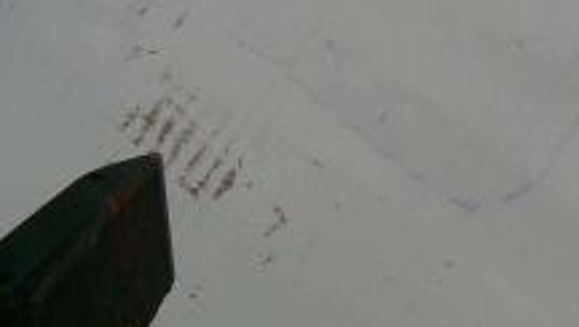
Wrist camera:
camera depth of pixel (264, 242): 32 centimetres
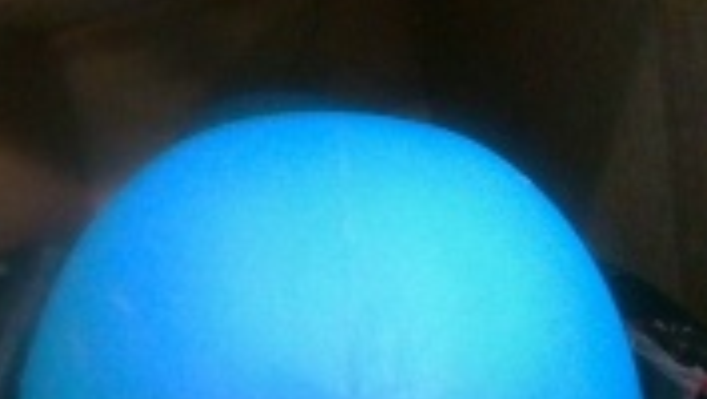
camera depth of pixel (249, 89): 22 centimetres
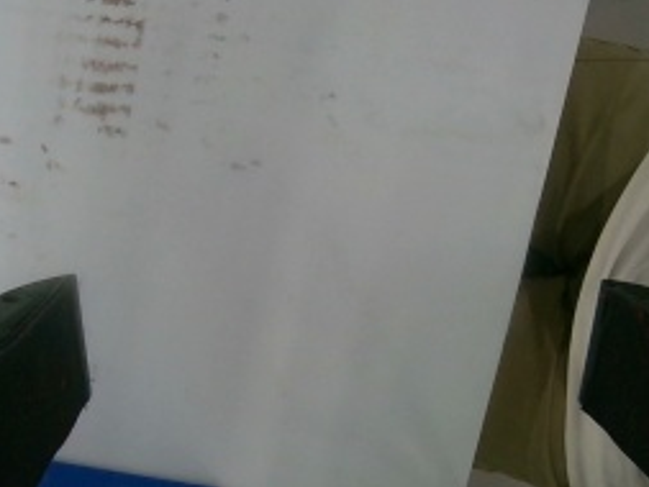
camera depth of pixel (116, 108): 29 centimetres
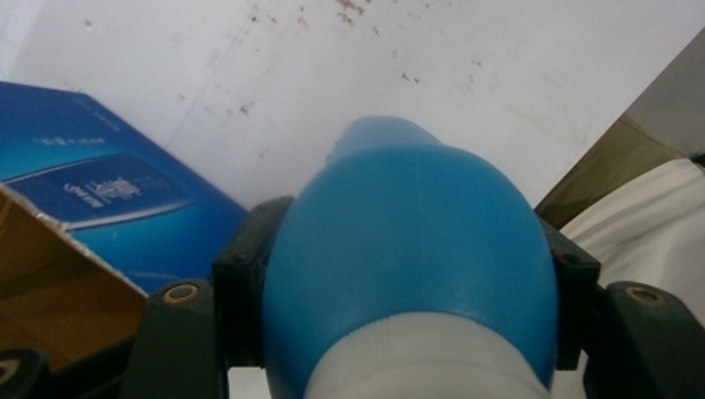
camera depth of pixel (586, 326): 8 centimetres
